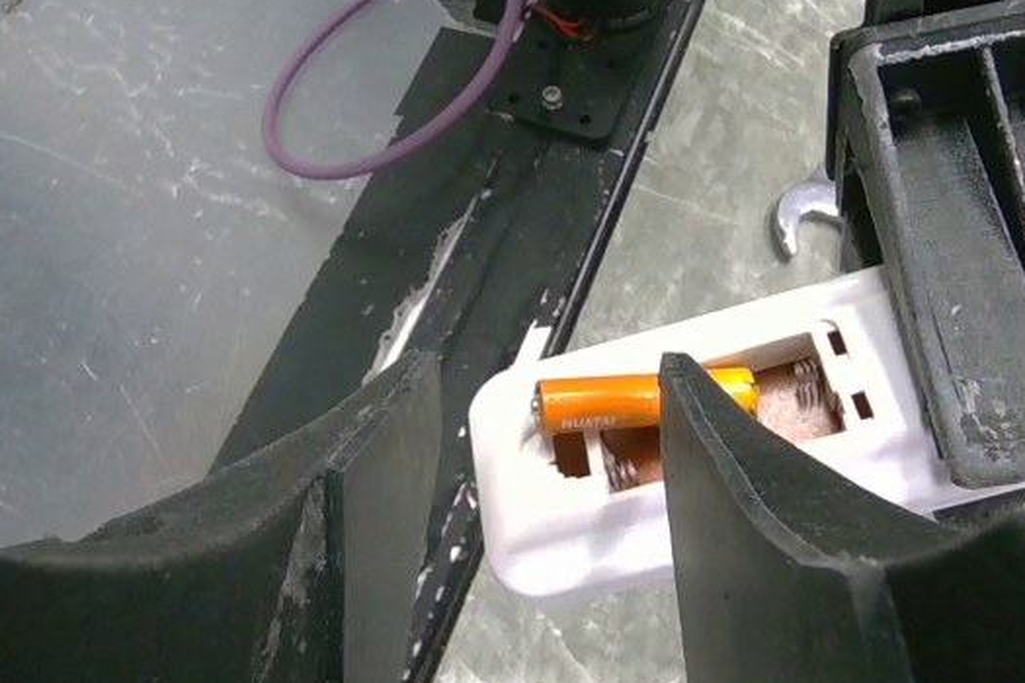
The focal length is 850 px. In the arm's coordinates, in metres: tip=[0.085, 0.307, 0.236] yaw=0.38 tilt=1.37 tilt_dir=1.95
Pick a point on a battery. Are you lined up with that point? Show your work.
Battery: at (623, 399)
Going straight down, the gripper lands at: (547, 398)
Error right in the picture ≈ 0.015 m
Error up in the picture ≈ -0.001 m
Picture right, in the arm's axes = (cos(yaw), sin(yaw)) = (cos(0.38), sin(0.38)) = (0.929, 0.371)
Picture up, in the arm's axes = (-sin(yaw), cos(yaw)) = (-0.371, 0.929)
Move = error right * picture right + error up * picture up = 0.015 * (0.929, 0.371) + (-0.001) * (-0.371, 0.929) = (0.014, 0.005) m
New position = tip + move = (0.085, 0.307) + (0.014, 0.005) = (0.099, 0.312) m
Length of the move = sqrt(0.014^2 + 0.005^2) = 0.015 m
Lined up (within 0.02 m)? 0.015 < 0.02, so yes
